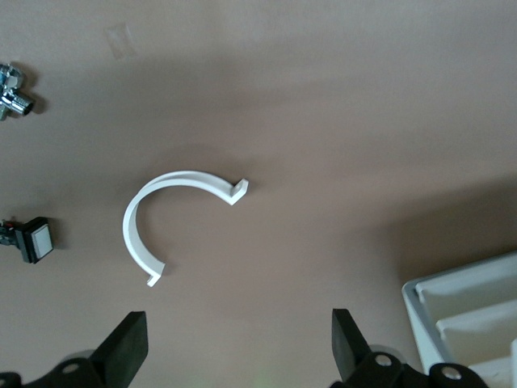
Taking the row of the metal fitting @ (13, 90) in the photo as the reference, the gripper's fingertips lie below it.
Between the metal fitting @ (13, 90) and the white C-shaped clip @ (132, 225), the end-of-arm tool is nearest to the white C-shaped clip.
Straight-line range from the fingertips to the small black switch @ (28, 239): 13.4 inches.
